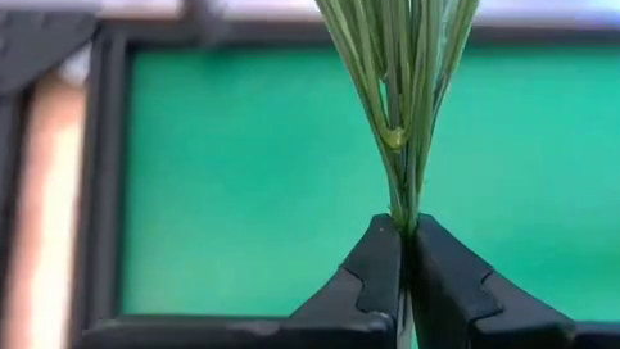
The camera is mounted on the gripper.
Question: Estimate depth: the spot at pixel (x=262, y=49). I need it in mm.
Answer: 297 millimetres

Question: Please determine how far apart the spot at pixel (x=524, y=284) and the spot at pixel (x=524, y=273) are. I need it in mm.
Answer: 7 millimetres

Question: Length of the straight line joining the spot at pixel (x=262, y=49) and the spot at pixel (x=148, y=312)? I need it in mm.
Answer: 183 millimetres

